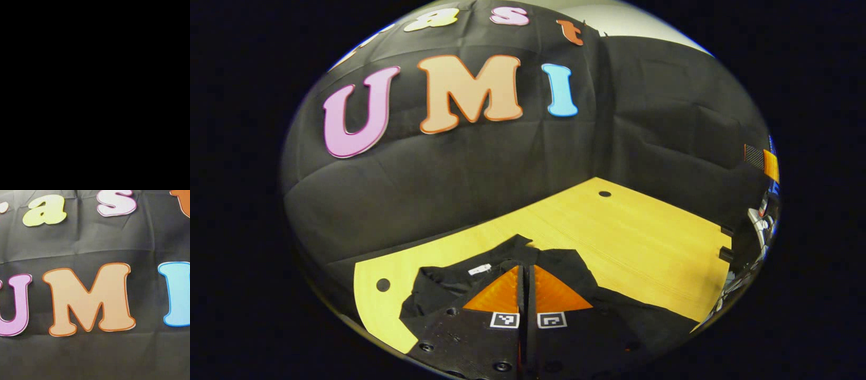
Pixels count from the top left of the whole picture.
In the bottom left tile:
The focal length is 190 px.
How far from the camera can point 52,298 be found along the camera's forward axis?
79.6 cm

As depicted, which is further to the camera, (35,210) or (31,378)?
(35,210)

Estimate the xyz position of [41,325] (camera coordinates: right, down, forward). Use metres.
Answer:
(-0.224, 0.184, 0.772)

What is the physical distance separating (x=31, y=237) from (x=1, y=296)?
13.54 inches

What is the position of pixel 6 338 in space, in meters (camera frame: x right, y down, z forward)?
(-0.398, 0.249, 0.775)

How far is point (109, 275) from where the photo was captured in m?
0.794

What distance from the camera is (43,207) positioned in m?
0.930

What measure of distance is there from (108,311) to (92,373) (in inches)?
11.56

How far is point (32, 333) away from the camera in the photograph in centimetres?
76.8

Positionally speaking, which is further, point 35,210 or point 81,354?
point 35,210

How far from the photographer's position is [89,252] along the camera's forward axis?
83.3 cm

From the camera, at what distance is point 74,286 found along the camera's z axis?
2.617 feet

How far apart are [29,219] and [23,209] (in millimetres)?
102

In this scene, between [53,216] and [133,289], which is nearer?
[133,289]

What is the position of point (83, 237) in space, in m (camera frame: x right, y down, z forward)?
(-0.048, -0.248, 0.857)

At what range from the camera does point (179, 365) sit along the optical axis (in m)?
0.670

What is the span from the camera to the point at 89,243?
33.26 inches

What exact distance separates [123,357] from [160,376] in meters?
0.178

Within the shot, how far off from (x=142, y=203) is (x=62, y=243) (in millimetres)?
437

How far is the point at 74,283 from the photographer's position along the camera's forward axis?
801 millimetres

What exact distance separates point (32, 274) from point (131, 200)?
617mm
